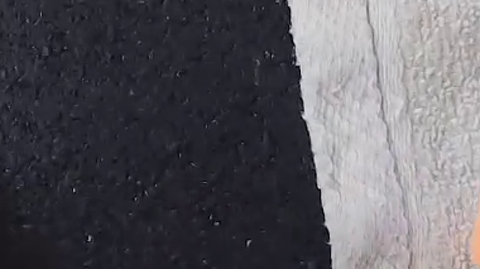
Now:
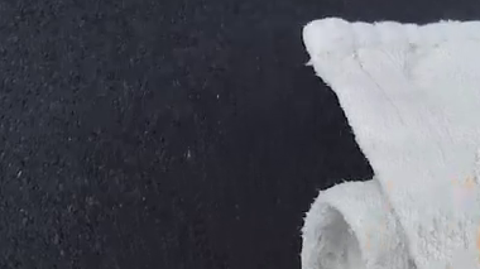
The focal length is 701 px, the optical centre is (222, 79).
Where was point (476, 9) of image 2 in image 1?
out of view
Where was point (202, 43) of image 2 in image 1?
out of view
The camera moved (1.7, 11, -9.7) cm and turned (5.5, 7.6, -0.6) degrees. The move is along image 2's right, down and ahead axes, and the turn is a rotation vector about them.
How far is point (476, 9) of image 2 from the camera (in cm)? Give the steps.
Match in image 1: out of view, so can't triangulate
Estimated depth ≈ 21.5 cm
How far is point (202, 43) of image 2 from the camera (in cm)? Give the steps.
Match in image 1: out of view, so can't triangulate
Estimated depth ≈ 19.2 cm
